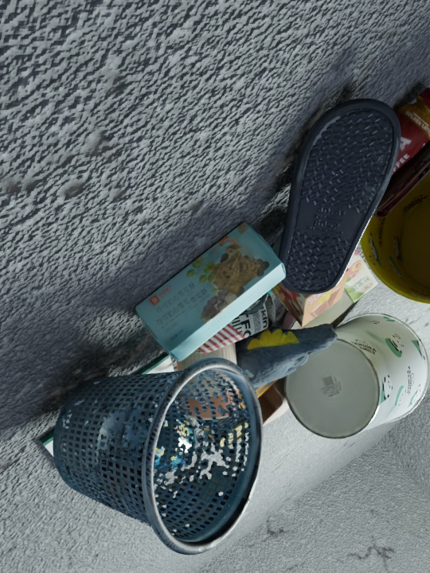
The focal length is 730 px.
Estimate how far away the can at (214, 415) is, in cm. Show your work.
Edge pixels: (177, 424), (251, 424)
Actual span: about 12.2 cm
Apparent span = 251 - 177 = 74 px
Depth = focal length * actual span / apparent span = 730 * 12.2 / 74 = 120.4 cm
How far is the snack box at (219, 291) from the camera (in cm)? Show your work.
Edge pixels: (154, 338), (268, 245)
Actual span: about 17.9 cm
Apparent span = sqrt((268 - 154)^2 + (338 - 245)^2) = 147 px
Depth = focal length * actual span / apparent span = 730 * 17.9 / 147 = 88.9 cm
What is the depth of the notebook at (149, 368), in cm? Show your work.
Edge pixels: (42, 449), (171, 357)
Actual span: about 23.1 cm
Apparent span = sqrt((171 - 42)^2 + (449 - 357)^2) = 158 px
Depth = focal length * actual span / apparent span = 730 * 23.1 / 158 = 106.7 cm
